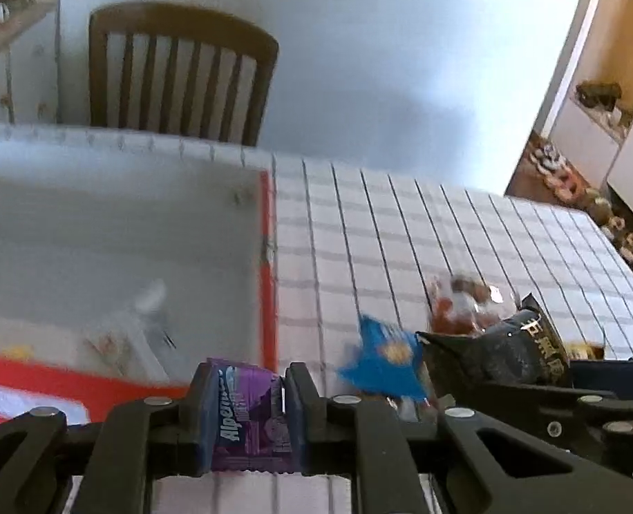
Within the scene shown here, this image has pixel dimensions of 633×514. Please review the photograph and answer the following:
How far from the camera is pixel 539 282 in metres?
0.560

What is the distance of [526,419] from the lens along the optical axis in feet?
0.553

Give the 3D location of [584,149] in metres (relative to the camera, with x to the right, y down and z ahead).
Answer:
(1.541, -0.596, 2.623)

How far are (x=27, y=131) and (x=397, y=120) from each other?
3.131 ft

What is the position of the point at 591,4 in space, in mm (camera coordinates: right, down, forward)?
(1634, -1422, 2417)

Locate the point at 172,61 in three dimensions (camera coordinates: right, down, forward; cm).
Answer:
(-32.1, -44.8, 109.1)

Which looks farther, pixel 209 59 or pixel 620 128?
pixel 620 128

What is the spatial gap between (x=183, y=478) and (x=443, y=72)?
1172 mm

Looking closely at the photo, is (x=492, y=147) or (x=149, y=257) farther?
(x=492, y=147)

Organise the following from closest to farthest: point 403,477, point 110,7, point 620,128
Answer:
point 403,477 → point 110,7 → point 620,128

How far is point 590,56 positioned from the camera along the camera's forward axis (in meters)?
2.640

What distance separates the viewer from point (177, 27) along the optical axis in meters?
1.031

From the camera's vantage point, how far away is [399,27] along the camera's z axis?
113.5 centimetres

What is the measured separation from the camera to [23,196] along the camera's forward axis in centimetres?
38.8

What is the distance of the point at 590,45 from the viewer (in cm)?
259.6

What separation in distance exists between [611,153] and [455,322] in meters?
2.530

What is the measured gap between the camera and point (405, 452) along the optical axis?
0.264 ft

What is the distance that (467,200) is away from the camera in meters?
0.664

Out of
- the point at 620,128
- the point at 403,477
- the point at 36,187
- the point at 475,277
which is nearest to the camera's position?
the point at 403,477

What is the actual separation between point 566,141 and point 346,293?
2.841m

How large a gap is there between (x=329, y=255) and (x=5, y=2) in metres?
0.924

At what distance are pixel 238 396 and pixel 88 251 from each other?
357 mm

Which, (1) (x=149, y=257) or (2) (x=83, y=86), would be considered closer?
(1) (x=149, y=257)
